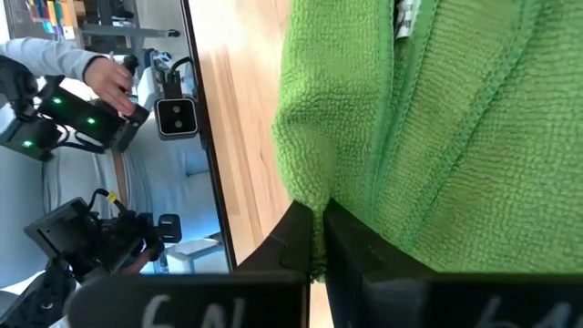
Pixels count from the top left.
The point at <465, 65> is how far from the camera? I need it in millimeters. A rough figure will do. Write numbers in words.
one hundred six millimetres
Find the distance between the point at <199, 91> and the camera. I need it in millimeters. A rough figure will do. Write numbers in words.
three hundred eighty-two millimetres
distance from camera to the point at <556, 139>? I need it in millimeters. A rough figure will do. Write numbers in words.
eighty-nine millimetres
